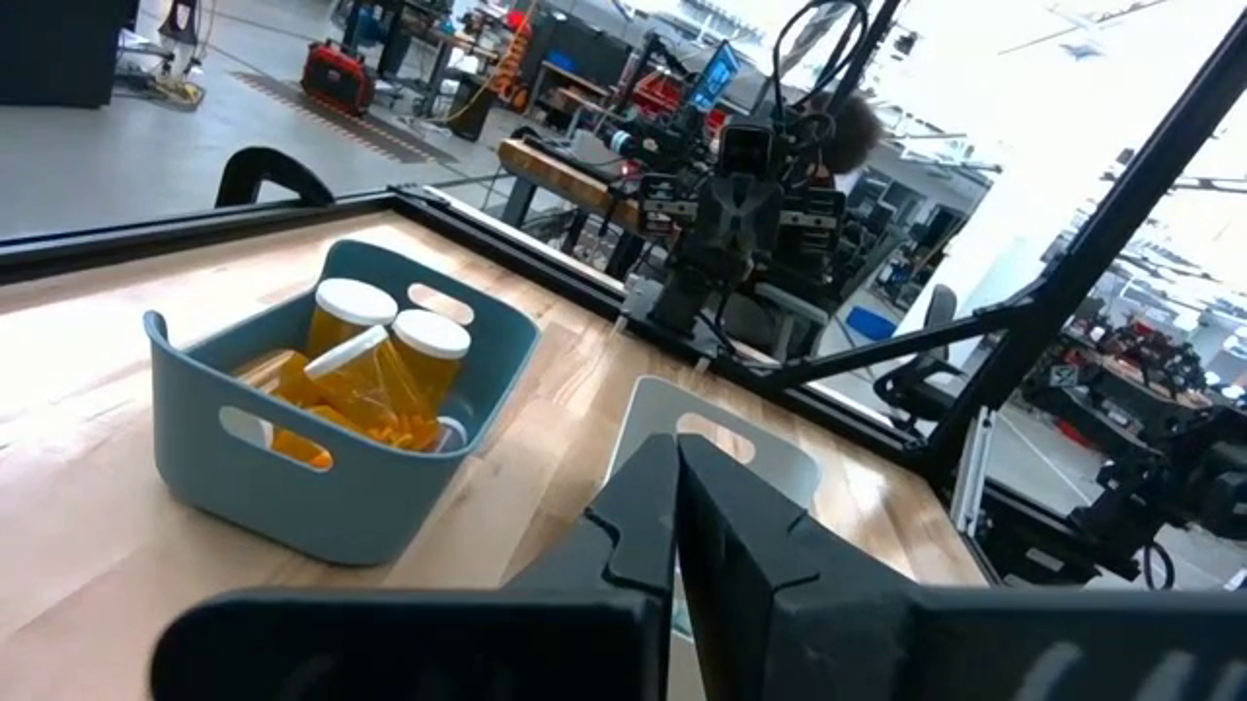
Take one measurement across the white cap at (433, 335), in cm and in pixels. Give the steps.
Physical size ~ 4.5 cm
Opposite edges: (394, 320), (468, 349)
Apparent size = sqrt((468 - 394)**2 + (349 - 320)**2) = 79 px
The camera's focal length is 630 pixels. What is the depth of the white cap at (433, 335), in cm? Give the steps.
Depth = focal length * physical size / apparent size = 630 * 4.5 / 79 = 35.9 cm
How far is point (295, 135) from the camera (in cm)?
389.7
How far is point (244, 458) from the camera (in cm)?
26.3
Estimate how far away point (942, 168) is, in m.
4.615
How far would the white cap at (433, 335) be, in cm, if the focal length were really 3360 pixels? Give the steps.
Depth = focal length * physical size / apparent size = 3360 * 4.5 / 79 = 191.4 cm
